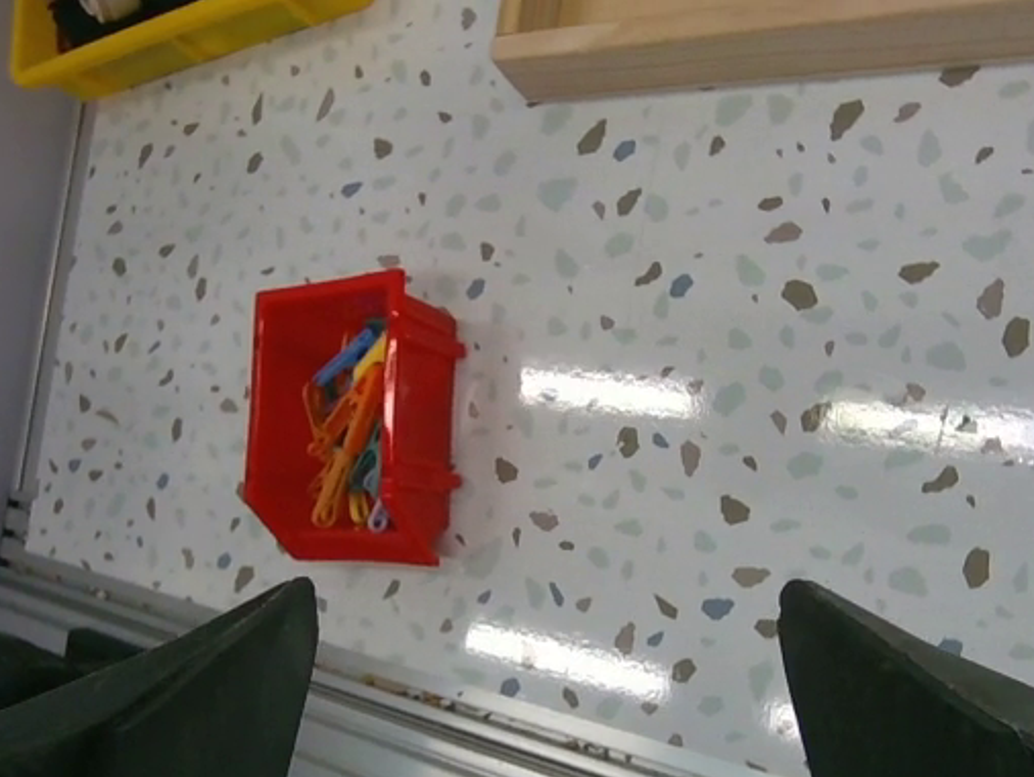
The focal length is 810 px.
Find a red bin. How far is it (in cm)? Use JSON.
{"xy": [307, 322], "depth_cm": 55.0}
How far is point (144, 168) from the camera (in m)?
0.716
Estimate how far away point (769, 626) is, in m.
0.452
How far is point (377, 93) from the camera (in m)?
0.603
